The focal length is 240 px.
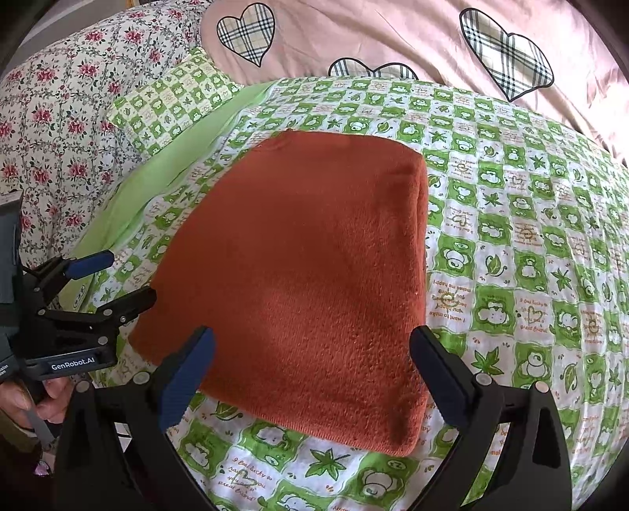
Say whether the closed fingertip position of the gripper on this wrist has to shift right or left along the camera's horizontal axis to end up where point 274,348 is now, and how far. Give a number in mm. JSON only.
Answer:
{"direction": "left", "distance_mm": 24}

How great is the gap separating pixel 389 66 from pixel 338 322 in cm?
49.6

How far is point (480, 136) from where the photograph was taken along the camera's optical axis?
0.258 meters

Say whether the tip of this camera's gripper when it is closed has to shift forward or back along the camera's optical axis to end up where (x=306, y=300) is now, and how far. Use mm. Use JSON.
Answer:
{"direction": "forward", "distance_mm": 23}

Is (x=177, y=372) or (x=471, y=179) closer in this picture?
(x=177, y=372)

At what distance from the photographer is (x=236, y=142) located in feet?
1.250

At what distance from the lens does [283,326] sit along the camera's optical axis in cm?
14.6

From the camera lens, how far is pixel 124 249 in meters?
0.283

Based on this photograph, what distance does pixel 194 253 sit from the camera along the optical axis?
19.3cm

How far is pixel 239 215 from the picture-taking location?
0.211 metres

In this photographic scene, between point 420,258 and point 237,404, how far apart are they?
5.99 inches

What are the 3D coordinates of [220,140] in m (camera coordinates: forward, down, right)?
(0.401, -0.227, -0.175)

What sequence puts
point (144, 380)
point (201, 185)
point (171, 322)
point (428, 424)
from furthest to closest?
1. point (201, 185)
2. point (171, 322)
3. point (428, 424)
4. point (144, 380)

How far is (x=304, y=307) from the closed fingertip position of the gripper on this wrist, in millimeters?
23

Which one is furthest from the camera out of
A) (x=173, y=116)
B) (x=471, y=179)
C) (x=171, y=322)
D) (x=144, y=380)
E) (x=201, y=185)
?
(x=173, y=116)

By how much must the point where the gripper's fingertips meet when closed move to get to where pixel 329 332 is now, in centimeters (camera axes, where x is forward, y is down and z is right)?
(1.0, 0.7, 0.9)

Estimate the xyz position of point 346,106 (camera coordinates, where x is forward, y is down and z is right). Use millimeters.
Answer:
(357, -265, 60)

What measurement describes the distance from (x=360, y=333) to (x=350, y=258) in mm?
52

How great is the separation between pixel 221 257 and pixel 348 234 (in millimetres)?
101

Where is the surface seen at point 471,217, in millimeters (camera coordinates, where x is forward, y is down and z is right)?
(210, -43, 166)

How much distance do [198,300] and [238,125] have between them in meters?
0.376

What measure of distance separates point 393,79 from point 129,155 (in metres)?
0.665

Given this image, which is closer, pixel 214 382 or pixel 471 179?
pixel 214 382

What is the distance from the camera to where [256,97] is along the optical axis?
467 mm

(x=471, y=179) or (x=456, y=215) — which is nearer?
(x=456, y=215)

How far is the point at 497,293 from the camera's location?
157 millimetres

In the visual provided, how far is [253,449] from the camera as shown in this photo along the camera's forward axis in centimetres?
12.4
